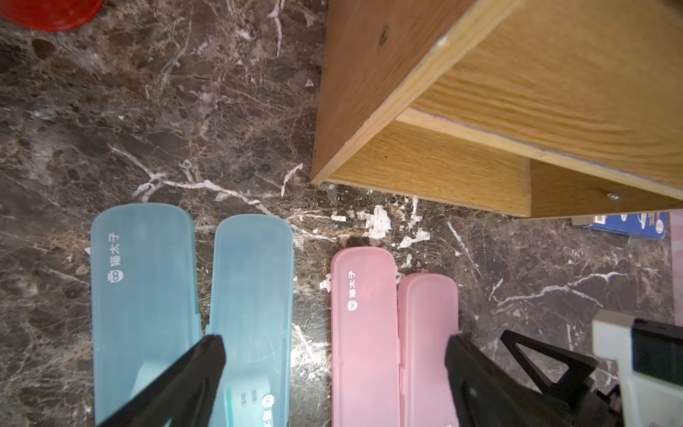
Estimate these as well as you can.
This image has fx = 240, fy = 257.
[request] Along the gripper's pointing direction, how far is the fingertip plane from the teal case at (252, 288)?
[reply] around 11.3 centimetres
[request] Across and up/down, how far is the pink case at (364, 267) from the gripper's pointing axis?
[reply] right by 3.3 centimetres, down by 8.1 centimetres
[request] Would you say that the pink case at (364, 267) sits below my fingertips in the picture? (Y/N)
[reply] N
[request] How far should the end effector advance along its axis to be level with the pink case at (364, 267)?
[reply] around 14.6 centimetres
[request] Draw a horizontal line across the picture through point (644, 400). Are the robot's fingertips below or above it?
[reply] above
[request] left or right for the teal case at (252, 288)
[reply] left
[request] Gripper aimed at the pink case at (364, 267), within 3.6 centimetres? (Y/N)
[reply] N
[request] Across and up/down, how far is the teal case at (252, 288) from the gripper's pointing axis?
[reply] left by 7.8 centimetres, down by 7.7 centimetres
